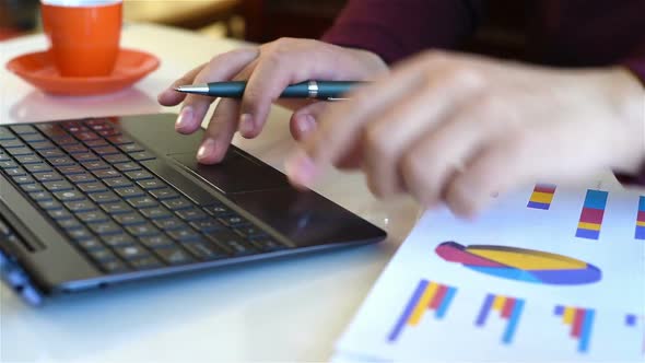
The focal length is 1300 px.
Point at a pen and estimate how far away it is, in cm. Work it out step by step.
Position in the image: (289, 92)
Opposite edges: (175, 90), (361, 83)
Size in the image = sqrt((361 - 175)^2 + (90 - 83)^2) = 186 px
Physical size ≈ 12.7 cm
Distance from the camera = focal length * physical size / size in the image = 1300 * 12.7 / 186 = 88.8 cm
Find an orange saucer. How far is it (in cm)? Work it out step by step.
Position in the image: (80, 84)
Opposite edges: (8, 69), (157, 67)
Size in the image = sqrt((157 - 8)^2 + (69 - 67)^2) = 149 px
Physical size ≈ 12.3 cm
Distance from the camera = focal length * physical size / size in the image = 1300 * 12.3 / 149 = 107.3 cm
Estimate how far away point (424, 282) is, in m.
0.713
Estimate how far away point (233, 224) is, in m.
0.742
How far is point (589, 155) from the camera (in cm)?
69.7
